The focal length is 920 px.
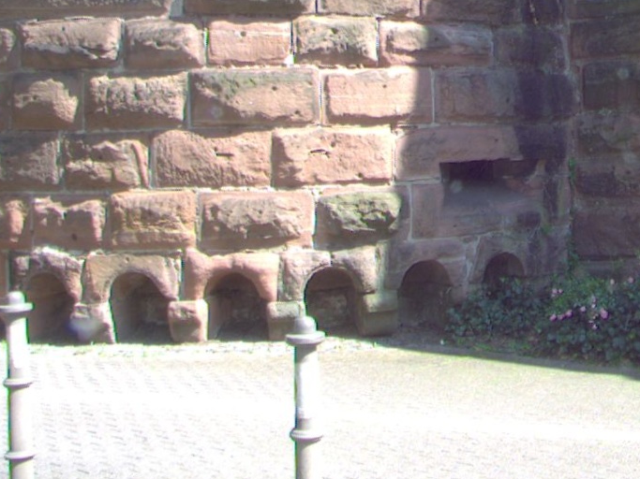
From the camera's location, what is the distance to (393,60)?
711cm

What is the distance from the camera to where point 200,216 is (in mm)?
7182

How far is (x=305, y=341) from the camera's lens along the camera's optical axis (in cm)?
732

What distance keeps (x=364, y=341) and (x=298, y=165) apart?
4.59ft

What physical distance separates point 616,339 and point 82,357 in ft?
12.4

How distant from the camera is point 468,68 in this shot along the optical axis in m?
7.28

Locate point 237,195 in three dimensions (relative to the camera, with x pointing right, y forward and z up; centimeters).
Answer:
(-57, 715, 32)

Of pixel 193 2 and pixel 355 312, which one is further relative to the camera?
pixel 355 312

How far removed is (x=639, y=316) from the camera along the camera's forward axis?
628 cm

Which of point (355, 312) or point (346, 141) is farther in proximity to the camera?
point (355, 312)

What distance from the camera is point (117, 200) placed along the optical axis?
7.33 metres

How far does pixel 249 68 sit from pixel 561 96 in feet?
8.51

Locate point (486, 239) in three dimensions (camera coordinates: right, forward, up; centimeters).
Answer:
(134, 741, -1)

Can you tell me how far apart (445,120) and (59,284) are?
10.8ft

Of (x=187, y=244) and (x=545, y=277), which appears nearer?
(x=187, y=244)

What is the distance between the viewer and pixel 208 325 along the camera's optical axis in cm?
741

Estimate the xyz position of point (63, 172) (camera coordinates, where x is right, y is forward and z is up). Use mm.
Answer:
(-1837, 7503, 494)

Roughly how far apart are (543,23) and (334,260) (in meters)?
2.61

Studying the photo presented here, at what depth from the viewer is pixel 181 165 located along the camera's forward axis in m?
7.17

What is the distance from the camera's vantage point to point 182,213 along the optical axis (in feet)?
23.6

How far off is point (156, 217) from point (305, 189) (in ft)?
3.50
